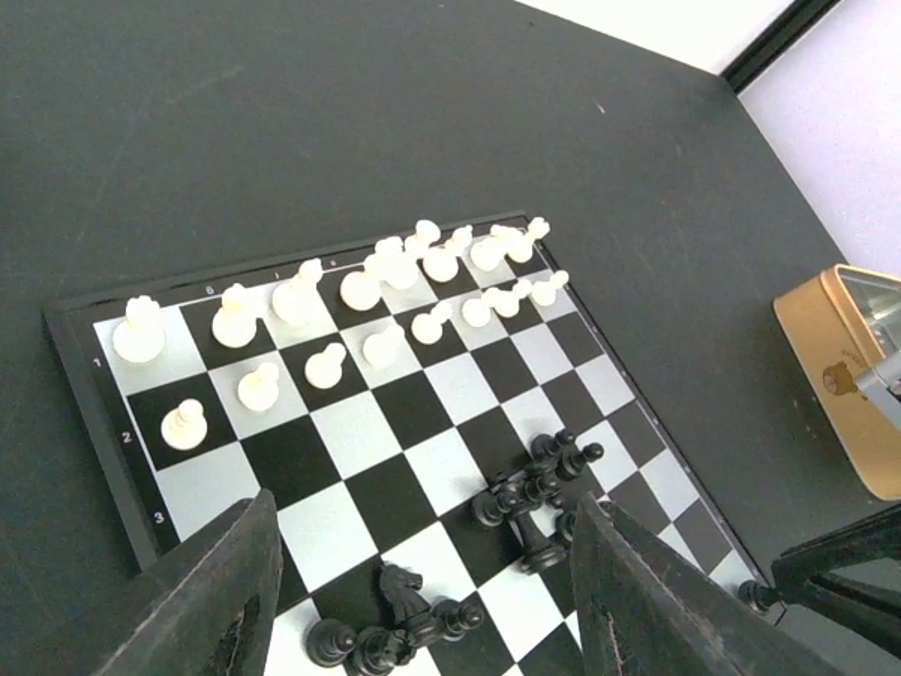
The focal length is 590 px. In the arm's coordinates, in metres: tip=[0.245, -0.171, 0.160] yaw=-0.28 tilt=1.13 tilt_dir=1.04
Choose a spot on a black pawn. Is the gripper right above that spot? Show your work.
Black pawn: pixel (330, 640)
Where the gripper would land: (230, 642)
Error right in the picture ~ 0.027 m
Error up in the picture ~ -0.001 m
Picture right, in the arm's axes = (cos(yaw), sin(yaw)) = (cos(-0.28), sin(-0.28)) = (0.961, -0.276)
Picture up, in the arm's axes = (-sin(yaw), cos(yaw)) = (0.276, 0.961)
Move = error right * picture right + error up * picture up = 0.027 * (0.961, -0.276) + (-0.001) * (0.276, 0.961) = (0.026, -0.008) m
Goal = tip + move = (0.245, -0.171) + (0.026, -0.008) = (0.271, -0.179) m
Length of the move = sqrt(0.026**2 + (-0.008)**2) = 0.027 m
Lined up (within 0.02 m)? 0.027 >= 0.02, so no
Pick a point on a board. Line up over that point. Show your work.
Board: pixel (374, 463)
Where the gripper would land: (230, 642)
Error right in the picture ~ 0.042 m
Error up in the picture ~ 0.069 m
Picture right, in the arm's axes = (cos(yaw), sin(yaw)) = (cos(-0.28), sin(-0.28)) = (0.961, -0.276)
Picture up, in the arm's axes = (-sin(yaw), cos(yaw)) = (0.276, 0.961)
Move = error right * picture right + error up * picture up = 0.042 * (0.961, -0.276) + 0.069 * (0.276, 0.961) = (0.059, 0.055) m
Goal = tip + move = (0.245, -0.171) + (0.059, 0.055) = (0.304, -0.116) m
Length of the move = sqrt(0.059**2 + 0.055**2) = 0.081 m
Lined up before moving (within 0.02 m)? 0.081 >= 0.02, so no
